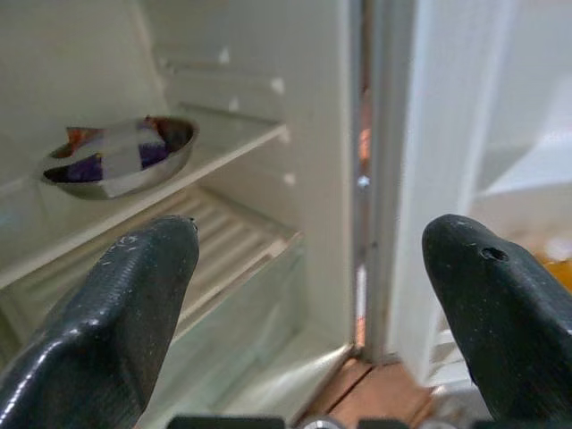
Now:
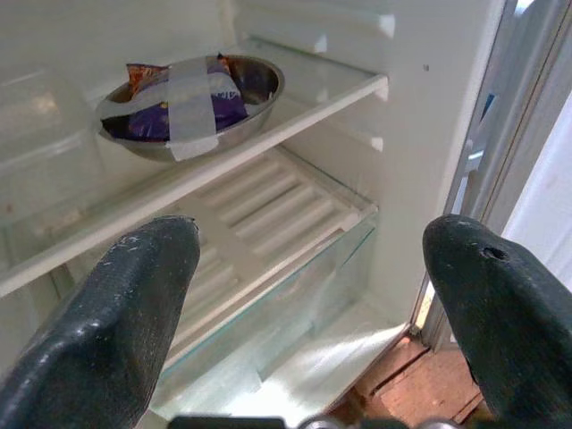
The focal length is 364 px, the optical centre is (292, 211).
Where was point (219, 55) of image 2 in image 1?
[147, 117]
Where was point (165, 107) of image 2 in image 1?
[100, 157]
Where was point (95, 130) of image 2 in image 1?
[37, 179]
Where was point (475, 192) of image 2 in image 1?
[368, 208]
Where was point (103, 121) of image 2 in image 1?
[45, 172]
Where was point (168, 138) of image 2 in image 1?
[102, 179]
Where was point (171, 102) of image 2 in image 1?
[104, 152]
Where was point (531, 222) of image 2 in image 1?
[410, 225]
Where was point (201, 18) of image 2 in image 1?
[133, 91]
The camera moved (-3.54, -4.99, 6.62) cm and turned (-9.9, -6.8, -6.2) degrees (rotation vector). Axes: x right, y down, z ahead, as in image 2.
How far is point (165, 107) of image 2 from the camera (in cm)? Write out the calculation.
Same point in image 1: (100, 157)
Lens distortion: small
With the camera's turn undone = (100, 157) rotated by (9.9, 6.8, 6.2) degrees = (155, 77)
Disparity in y = 77 - 107 = -30 px
Pixels from centre = 77 - 211 = -134 px
Depth = (focal length * move down - pixels from centre * move ahead) / disparity = (364 * (-4.99) - (-134) * 6.62) / (-30) = (-1816.36 - (-887.08)) / (-30) = -929.28 / (-30) = 31.0 cm
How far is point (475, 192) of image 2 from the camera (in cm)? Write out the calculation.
Same point in image 1: (368, 208)
Lens distortion: small
With the camera's turn undone = (368, 208) rotated by (9.9, 6.8, 6.2) degrees = (419, 154)
Disparity in x = 419 - 475 = -56 px
Pixels from centre = 419 - 292 = 127 px
Depth = (focal length * move right - pixels from centre * move ahead) / disparity = (364 * (-3.54) - 127 * 6.62) / (-56) = (-1288.56 - 840.74) / (-56) = -2129.3 / (-56) = 38.0 cm
